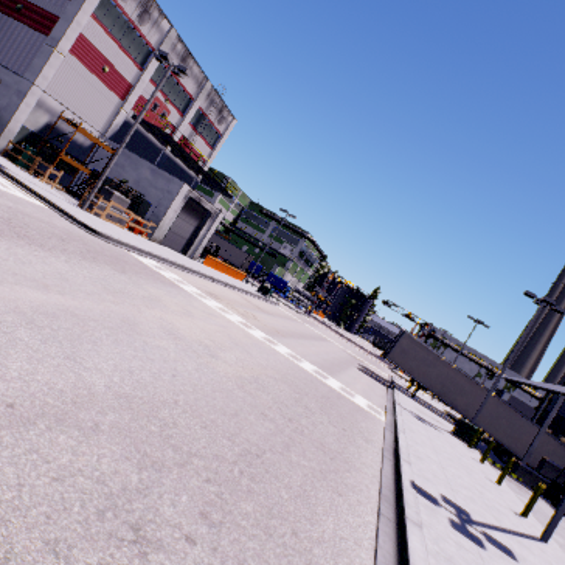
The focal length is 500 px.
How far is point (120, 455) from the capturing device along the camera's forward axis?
581 centimetres

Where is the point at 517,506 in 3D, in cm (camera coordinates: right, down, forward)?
(823, 785, 1825)

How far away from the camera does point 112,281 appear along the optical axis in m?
15.1

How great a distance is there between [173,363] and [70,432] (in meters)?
4.97

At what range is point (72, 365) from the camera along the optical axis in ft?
24.2

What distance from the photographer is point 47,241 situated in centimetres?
1501

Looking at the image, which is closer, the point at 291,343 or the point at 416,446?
the point at 416,446

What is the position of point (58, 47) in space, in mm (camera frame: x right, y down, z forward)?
(-13962, -14614, 29604)

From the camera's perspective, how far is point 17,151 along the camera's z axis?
1198 inches

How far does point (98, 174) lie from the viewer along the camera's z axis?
122 feet

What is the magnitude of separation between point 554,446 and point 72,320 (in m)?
38.2

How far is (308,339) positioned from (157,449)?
32.2 m

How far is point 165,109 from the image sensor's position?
42.1 meters

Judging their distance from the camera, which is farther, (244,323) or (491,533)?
(244,323)

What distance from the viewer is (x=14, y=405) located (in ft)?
17.9

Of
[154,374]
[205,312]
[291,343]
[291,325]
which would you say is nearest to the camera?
[154,374]

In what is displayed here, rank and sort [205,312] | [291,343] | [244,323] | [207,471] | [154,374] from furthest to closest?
[291,343]
[244,323]
[205,312]
[154,374]
[207,471]

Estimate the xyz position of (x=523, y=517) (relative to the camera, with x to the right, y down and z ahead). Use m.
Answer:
(7.77, 7.57, 16.80)

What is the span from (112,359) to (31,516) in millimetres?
4706

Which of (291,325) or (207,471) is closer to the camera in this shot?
(207,471)

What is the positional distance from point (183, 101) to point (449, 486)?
3953cm

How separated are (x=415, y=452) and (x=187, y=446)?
11.2 m

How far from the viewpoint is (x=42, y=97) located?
101ft
